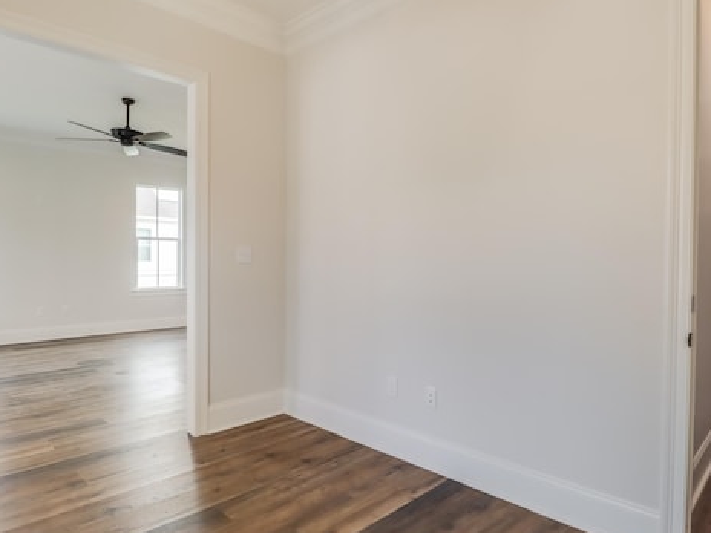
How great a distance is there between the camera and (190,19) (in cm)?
300

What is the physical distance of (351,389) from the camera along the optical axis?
9.91 feet

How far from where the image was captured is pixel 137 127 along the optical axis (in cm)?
584

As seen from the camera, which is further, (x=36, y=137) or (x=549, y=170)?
(x=36, y=137)

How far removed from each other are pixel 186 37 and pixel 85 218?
4932 mm

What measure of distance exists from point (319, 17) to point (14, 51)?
246cm

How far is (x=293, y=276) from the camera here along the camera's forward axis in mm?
3440

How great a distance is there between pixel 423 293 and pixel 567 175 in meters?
0.96

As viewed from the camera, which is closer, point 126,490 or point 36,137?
point 126,490

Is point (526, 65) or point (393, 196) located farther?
point (393, 196)

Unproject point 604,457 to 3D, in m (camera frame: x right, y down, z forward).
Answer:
(1.07, 0.82, 1.90)

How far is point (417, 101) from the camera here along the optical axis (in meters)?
2.63

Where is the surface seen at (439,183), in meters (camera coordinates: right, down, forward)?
(0.46, -0.45, 2.52)

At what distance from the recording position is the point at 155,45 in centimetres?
287

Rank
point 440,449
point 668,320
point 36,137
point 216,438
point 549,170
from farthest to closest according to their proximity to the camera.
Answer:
point 36,137, point 216,438, point 440,449, point 549,170, point 668,320

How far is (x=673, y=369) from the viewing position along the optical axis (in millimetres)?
1720

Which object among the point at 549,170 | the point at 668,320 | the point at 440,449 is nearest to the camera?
the point at 668,320

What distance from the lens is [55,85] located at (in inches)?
176

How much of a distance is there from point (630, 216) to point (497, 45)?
107 centimetres

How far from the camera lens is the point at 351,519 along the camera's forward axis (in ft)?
6.71

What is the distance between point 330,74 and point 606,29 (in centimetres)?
175

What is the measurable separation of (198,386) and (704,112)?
3.21 m

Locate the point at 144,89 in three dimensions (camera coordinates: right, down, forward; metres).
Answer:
(-1.97, -1.65, 4.53)
